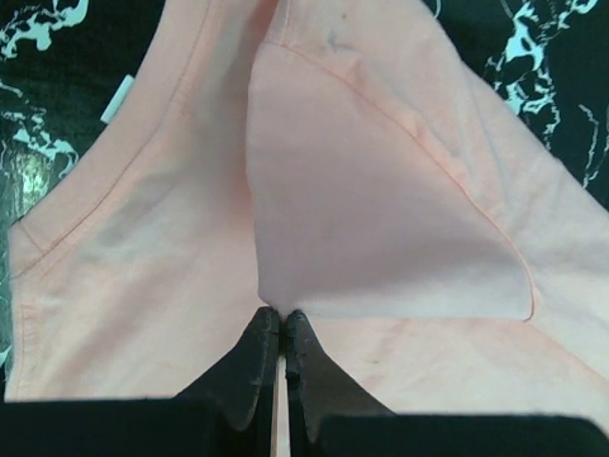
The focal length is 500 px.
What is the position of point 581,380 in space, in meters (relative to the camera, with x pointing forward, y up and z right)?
(0.388, -0.121, 0.220)

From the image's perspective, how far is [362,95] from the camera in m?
0.252

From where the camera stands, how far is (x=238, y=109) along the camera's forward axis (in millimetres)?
255

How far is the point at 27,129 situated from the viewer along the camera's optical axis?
227 millimetres

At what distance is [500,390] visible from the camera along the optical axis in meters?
0.362

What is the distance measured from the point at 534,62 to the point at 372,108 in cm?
12.2

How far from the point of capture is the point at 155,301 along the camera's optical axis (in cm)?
26.2

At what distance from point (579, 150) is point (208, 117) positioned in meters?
0.244

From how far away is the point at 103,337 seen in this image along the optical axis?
0.255m

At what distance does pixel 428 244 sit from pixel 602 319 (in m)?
0.187

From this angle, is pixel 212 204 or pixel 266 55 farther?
pixel 212 204

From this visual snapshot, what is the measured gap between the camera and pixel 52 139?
23.1 centimetres

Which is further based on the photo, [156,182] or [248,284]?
[248,284]

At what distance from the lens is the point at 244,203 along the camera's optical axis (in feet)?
0.878

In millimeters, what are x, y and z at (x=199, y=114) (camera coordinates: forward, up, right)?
(249, 57, -53)

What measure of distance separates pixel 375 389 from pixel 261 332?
23.0cm

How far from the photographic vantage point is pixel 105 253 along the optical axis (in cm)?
24.9

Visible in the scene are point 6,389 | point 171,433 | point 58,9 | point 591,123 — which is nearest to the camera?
point 171,433

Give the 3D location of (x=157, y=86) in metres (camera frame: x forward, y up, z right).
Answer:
(0.240, 0.068, -0.071)

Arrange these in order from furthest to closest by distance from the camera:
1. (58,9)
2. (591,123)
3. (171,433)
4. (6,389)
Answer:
(591,123) > (6,389) > (58,9) > (171,433)

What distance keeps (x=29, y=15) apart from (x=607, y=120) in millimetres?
342

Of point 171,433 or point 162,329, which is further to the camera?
point 162,329

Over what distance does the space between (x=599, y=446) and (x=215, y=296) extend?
0.827 ft
